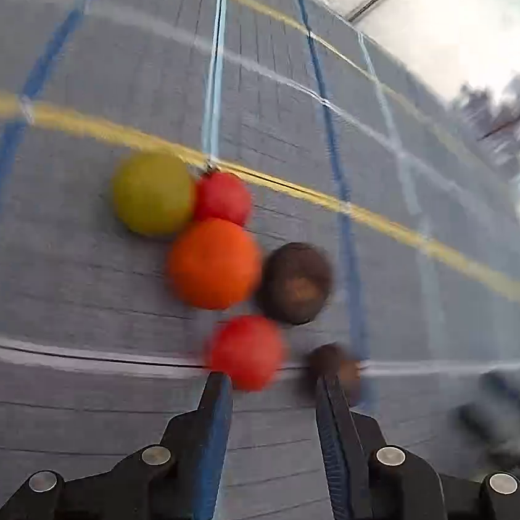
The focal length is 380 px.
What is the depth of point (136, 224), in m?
0.148
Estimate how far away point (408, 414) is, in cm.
23.4
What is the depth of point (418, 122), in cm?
42.3
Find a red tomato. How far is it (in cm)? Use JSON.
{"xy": [245, 350], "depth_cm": 15.4}
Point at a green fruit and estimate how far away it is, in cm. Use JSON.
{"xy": [153, 190], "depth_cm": 14.1}
